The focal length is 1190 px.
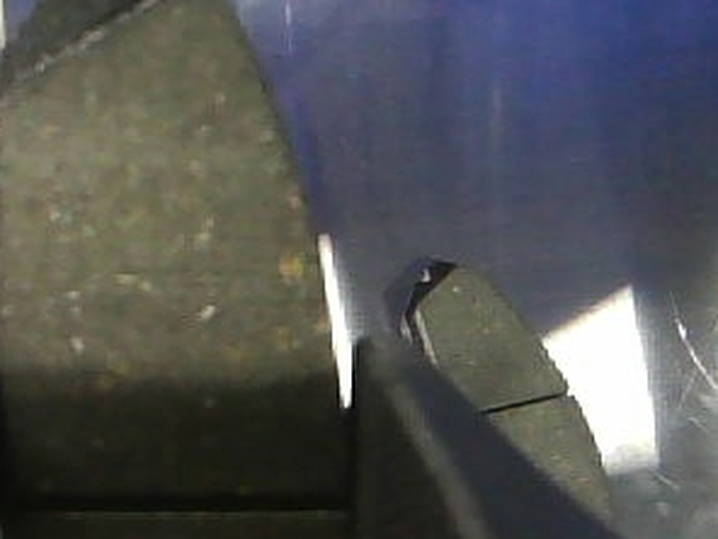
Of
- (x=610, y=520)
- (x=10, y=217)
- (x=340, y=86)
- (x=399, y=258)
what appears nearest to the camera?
(x=10, y=217)

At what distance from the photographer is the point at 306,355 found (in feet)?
0.367

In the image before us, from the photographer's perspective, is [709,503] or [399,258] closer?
[709,503]

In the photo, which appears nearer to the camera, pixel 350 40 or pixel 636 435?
pixel 636 435

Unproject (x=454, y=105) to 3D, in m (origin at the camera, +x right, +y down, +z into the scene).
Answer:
(0.035, -0.059, 0.437)

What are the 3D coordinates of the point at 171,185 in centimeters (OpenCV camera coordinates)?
(-1.7, -0.8, 11.2)

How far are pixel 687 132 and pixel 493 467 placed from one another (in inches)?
14.66

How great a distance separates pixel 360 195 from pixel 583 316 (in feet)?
0.259

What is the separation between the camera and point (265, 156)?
114 millimetres

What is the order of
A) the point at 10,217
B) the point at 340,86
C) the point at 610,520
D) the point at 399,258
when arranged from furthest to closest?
the point at 340,86, the point at 399,258, the point at 610,520, the point at 10,217

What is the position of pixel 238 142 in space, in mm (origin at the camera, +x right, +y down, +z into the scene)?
(-11, -12, 113)

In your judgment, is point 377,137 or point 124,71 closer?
point 124,71

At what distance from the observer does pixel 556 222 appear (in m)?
0.411

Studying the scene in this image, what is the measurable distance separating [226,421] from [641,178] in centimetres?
33.7

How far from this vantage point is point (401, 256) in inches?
15.51

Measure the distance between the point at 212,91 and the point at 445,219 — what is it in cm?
29.5

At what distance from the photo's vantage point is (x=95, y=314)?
11.1 centimetres

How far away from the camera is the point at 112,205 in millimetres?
111

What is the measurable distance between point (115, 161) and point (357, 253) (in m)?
0.282

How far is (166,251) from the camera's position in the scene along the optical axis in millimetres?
113

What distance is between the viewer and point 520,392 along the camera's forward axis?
0.360m

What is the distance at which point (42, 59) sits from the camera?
0.110m

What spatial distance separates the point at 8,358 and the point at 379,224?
0.972 feet
